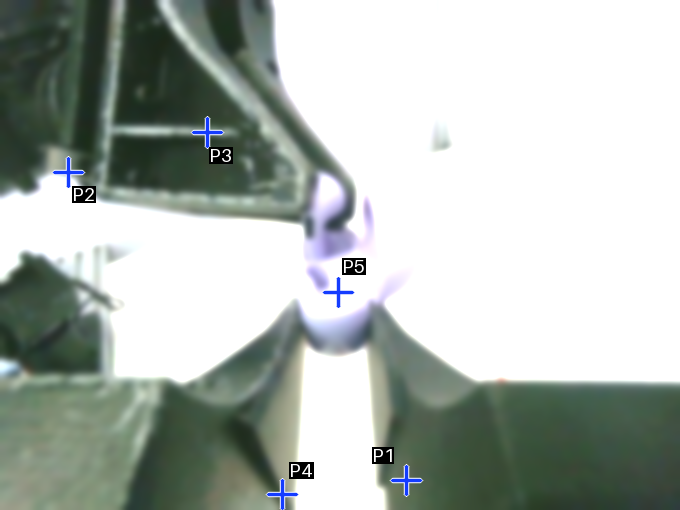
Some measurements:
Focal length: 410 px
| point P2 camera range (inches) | 5.6 |
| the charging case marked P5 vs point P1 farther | charging case marked P5 |
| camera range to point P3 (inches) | 5.2 |
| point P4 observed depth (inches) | 3.2 |
